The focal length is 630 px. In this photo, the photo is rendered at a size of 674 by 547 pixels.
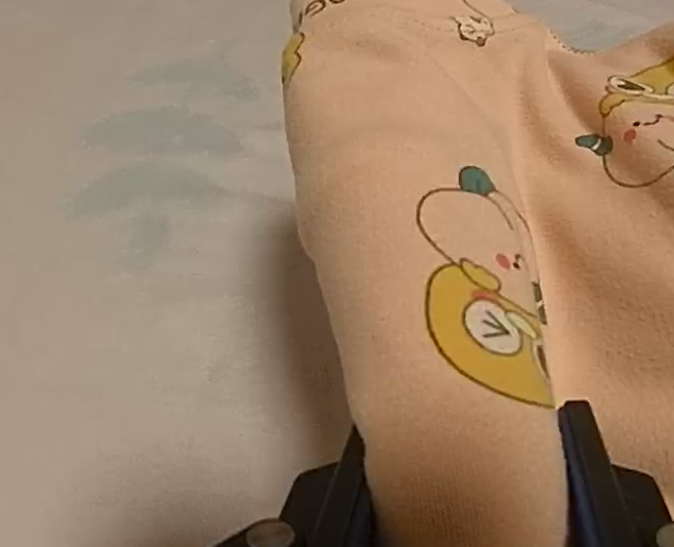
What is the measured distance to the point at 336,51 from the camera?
0.13 metres

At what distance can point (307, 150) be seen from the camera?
118 millimetres

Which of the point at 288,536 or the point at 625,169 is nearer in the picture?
the point at 288,536

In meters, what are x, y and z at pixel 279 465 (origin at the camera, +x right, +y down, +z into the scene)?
(-0.021, 0.063, 0.203)

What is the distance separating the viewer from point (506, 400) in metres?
0.09

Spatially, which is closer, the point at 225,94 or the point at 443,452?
the point at 443,452

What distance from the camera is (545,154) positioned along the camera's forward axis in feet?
0.43

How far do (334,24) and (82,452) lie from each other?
162 millimetres

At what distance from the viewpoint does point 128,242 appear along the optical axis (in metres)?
0.26

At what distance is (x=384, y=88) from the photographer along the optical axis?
0.12 m

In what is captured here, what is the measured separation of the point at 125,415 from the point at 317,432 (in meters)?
0.07

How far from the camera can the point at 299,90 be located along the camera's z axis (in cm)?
12.7

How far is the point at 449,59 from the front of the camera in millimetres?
133

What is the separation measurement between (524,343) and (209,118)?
0.25 meters

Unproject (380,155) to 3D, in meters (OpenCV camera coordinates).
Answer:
(0.007, -0.021, 0.111)

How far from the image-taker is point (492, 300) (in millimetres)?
98

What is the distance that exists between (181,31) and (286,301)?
0.21 meters

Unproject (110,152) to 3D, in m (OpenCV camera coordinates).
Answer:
(-0.114, -0.058, 0.295)

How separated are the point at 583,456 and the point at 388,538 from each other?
1.24 inches

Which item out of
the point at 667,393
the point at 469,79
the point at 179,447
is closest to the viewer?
the point at 667,393

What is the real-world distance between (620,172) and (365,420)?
7.6 centimetres

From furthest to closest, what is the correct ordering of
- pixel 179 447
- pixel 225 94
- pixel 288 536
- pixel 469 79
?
pixel 225 94 > pixel 179 447 > pixel 469 79 > pixel 288 536

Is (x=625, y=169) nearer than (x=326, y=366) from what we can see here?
Yes
